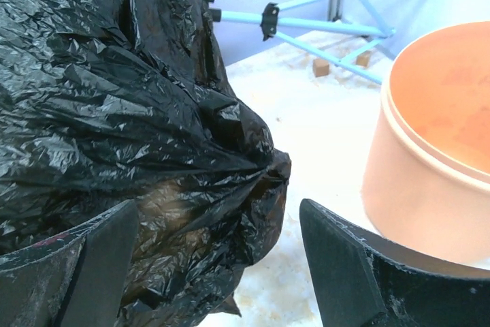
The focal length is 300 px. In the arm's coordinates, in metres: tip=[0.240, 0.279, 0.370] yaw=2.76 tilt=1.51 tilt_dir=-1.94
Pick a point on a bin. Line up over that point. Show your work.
Bin: pixel (442, 197)
Where the gripper would land: (241, 270)
Offset right in the image ≈ 0.201 m
Offset up in the image ≈ 0.076 m
Image right, in the arm's axes = (cos(yaw), sin(yaw)) = (cos(2.76), sin(2.76)) = (-0.928, 0.372)
Image up, in the arm's axes = (-sin(yaw), cos(yaw)) = (-0.372, -0.928)
Move = offset right * image right + offset up * image up = 0.201 * (-0.928, 0.372) + 0.076 * (-0.372, -0.928) = (-0.215, 0.004) m
New position = tip + move = (0.240, 0.279) + (-0.215, 0.004) = (0.025, 0.283) m
Length of the move = sqrt((-0.215)^2 + 0.004^2) = 0.215 m
Lined up before the move (within 0.02 m)? 0.215 >= 0.02, so no
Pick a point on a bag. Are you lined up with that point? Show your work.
Bag: pixel (87, 116)
Where the gripper would land: (241, 270)
Offset right in the image ≈ -0.063 m
Offset up in the image ≈ 0.038 m
Image right, in the arm's axes = (cos(yaw), sin(yaw)) = (cos(2.76), sin(2.76)) = (-0.928, 0.372)
Image up, in the arm's axes = (-sin(yaw), cos(yaw)) = (-0.372, -0.928)
Move = offset right * image right + offset up * image up = -0.063 * (-0.928, 0.372) + 0.038 * (-0.372, -0.928) = (0.044, -0.059) m
New position = tip + move = (0.240, 0.279) + (0.044, -0.059) = (0.284, 0.220) m
Length of the move = sqrt(0.044^2 + (-0.059)^2) = 0.074 m
Lined up (within 0.02 m)? 0.074 >= 0.02, so no
